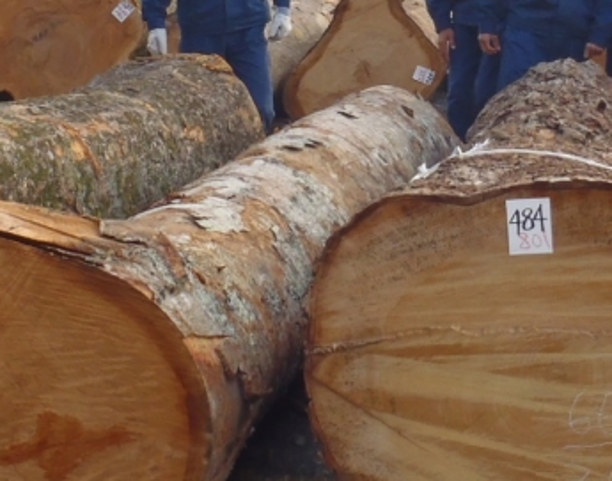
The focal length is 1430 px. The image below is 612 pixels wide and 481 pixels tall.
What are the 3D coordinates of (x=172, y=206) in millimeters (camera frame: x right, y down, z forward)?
(-363, -92, 3922)

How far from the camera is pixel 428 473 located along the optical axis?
3.26 m

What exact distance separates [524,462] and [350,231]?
0.65 metres

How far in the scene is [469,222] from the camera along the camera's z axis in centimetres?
315

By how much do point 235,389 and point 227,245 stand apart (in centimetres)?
52

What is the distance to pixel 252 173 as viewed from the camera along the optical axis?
4393 mm

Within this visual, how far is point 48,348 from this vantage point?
124 inches

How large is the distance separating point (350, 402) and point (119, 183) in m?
1.64

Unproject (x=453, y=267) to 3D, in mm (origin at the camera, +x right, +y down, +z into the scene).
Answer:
(327, 59, 3178)

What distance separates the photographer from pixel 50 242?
3.08 meters

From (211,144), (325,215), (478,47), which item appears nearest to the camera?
(325,215)

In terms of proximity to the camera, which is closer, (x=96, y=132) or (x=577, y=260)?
(x=577, y=260)

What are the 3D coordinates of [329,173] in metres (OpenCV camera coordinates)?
(0.08, -0.22, 4.70)

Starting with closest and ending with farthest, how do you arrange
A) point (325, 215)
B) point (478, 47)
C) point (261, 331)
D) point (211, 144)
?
1. point (261, 331)
2. point (325, 215)
3. point (211, 144)
4. point (478, 47)

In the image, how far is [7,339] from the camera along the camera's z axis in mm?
3187

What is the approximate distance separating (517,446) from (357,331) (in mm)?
443

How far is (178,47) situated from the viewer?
347 inches

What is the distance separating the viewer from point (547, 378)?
3.20m

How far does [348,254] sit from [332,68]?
6.15m

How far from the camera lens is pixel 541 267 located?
3143 mm

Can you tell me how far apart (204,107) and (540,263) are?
8.59ft

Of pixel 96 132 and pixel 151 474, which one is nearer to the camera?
pixel 151 474

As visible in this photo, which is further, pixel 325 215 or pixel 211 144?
pixel 211 144
